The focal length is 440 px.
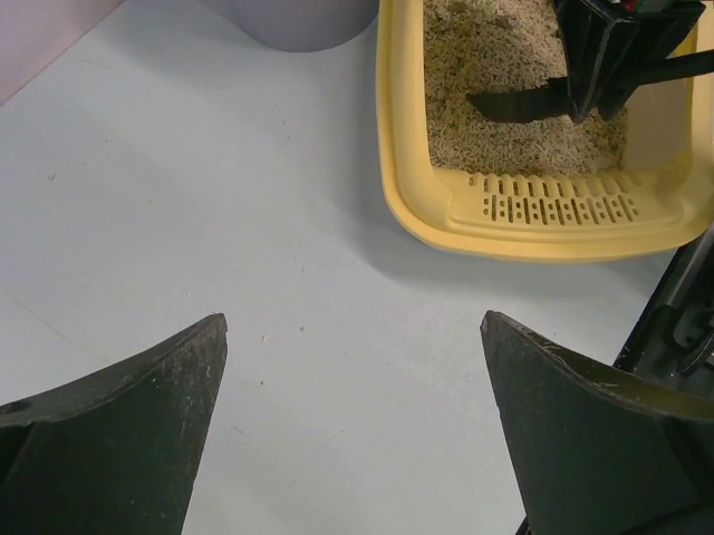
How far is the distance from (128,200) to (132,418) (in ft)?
1.433

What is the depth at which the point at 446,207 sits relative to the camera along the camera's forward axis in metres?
0.337

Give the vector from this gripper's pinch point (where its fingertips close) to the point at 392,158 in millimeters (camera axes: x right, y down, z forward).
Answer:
(28, -113, 219)

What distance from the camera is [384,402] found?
1.268 ft

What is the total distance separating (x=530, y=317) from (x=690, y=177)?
6.57 inches

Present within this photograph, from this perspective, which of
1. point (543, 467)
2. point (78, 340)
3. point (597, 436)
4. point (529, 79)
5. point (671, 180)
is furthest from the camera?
point (529, 79)

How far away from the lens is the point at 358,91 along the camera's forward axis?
49.3 cm

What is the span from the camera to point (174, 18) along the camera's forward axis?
54.3 centimetres

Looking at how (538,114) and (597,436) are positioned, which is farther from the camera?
(538,114)

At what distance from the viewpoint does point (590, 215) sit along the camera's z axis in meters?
0.336

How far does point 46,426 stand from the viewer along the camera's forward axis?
65 millimetres

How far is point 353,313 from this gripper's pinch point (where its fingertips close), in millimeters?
264

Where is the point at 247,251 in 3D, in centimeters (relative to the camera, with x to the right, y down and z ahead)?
(-11.4, -2.0, 43.7)

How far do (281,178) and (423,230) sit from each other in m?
0.186

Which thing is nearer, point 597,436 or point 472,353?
point 597,436

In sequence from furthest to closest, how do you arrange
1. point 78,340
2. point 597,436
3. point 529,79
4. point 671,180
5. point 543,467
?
point 529,79 > point 78,340 > point 671,180 > point 543,467 > point 597,436

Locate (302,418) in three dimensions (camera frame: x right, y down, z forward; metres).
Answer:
(-0.051, 0.130, 0.385)

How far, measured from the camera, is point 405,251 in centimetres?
43.1

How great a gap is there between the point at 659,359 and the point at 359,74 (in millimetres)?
424

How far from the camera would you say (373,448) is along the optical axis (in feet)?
1.229

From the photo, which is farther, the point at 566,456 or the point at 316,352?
the point at 316,352

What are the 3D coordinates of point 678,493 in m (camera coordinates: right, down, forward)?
(0.045, 0.031, 0.061)

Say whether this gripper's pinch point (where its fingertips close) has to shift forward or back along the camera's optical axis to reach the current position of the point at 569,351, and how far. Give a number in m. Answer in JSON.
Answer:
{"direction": "back", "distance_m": 0.041}

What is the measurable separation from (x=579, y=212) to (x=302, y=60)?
358 millimetres

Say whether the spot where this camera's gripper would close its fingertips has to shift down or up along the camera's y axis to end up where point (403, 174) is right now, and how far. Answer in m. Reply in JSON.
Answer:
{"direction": "up", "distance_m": 0.096}

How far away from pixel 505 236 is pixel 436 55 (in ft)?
0.812

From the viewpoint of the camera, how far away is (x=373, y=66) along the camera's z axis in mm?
504
